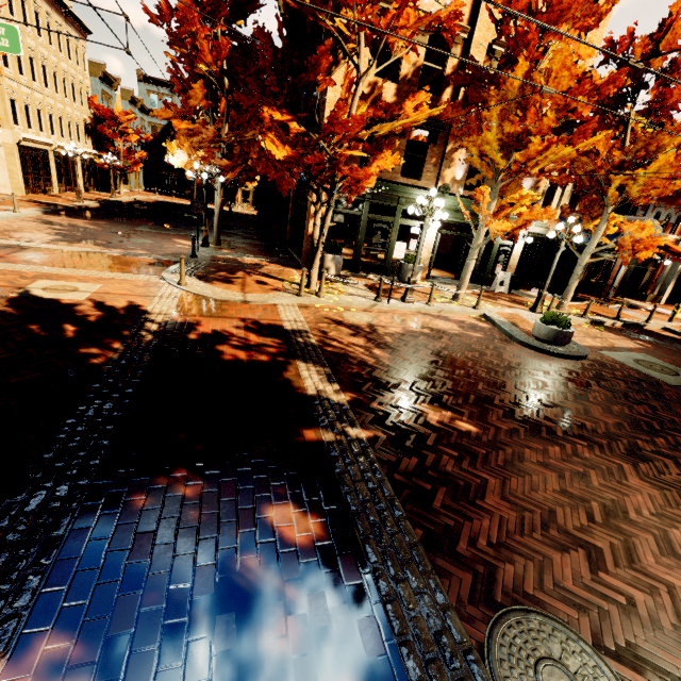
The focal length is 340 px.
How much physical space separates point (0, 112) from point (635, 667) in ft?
108

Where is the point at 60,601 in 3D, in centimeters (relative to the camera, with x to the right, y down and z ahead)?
(-203, 189, 246)

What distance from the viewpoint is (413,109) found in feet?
30.3

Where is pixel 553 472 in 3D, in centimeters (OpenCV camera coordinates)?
(296, 184, 472)

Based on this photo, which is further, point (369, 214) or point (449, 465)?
point (369, 214)

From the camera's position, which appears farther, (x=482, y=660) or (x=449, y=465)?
(x=449, y=465)

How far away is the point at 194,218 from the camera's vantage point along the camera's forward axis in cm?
2700

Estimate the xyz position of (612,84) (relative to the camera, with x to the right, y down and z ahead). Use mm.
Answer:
(7591, -7146, 9508)

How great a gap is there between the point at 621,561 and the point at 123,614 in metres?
4.65

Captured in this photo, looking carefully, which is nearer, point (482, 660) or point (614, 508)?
point (482, 660)

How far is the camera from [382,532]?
11.2ft

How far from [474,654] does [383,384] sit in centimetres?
408

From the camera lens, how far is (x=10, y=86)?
20.6 meters

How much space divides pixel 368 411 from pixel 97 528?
11.8ft

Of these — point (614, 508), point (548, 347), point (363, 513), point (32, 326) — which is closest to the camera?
point (363, 513)

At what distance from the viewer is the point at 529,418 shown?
19.7 ft

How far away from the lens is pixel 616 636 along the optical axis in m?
2.85

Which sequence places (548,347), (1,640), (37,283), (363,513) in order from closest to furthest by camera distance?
(1,640)
(363,513)
(37,283)
(548,347)

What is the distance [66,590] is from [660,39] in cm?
1921

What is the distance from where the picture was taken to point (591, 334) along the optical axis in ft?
40.7

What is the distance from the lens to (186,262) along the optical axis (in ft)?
40.0

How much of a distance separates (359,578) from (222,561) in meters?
1.18

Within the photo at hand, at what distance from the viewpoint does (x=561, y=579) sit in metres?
3.26
